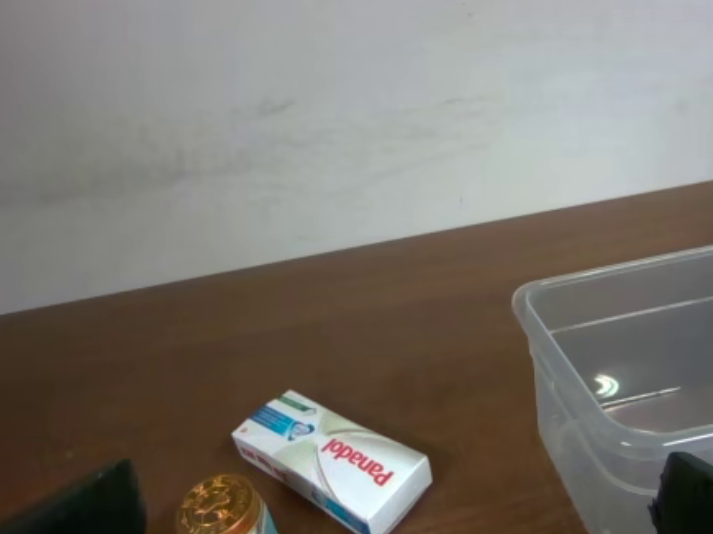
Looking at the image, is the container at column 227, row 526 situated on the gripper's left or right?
left
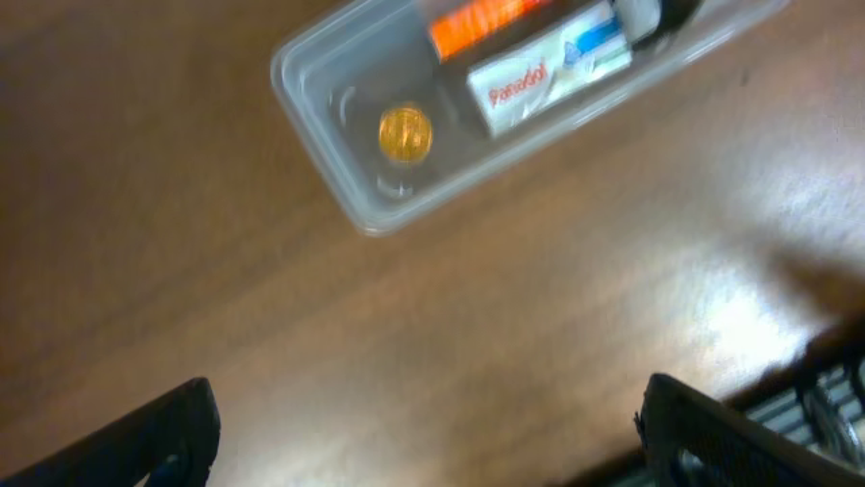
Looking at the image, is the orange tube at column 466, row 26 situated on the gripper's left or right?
right
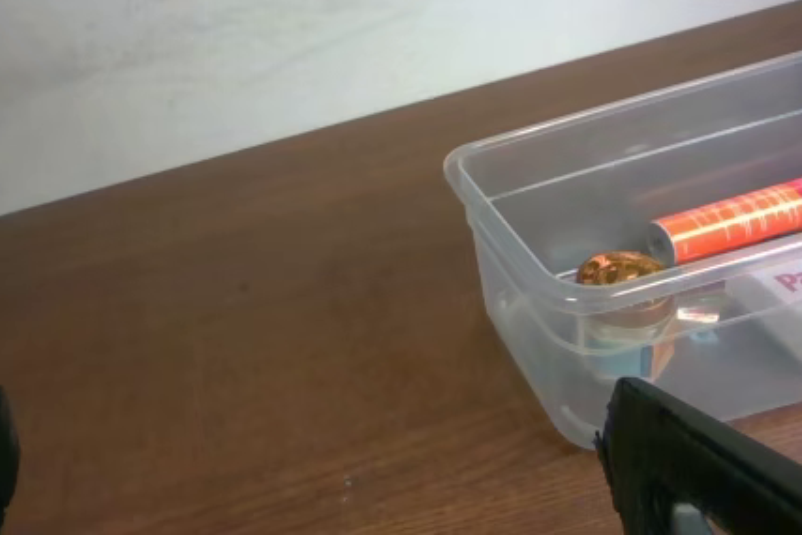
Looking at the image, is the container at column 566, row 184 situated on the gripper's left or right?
right
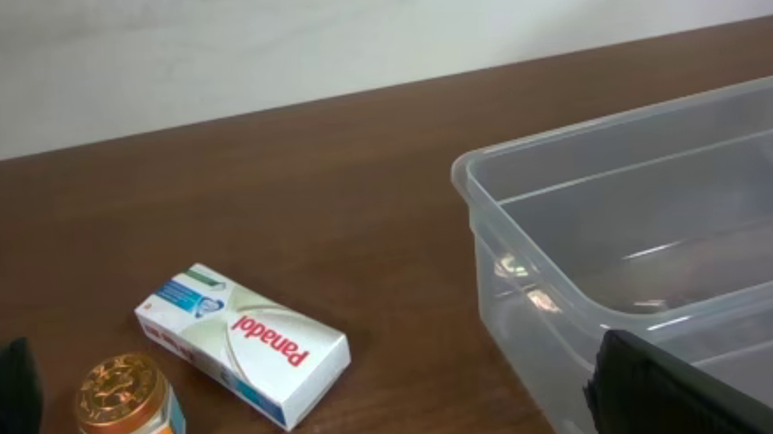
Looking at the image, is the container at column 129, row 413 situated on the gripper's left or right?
left
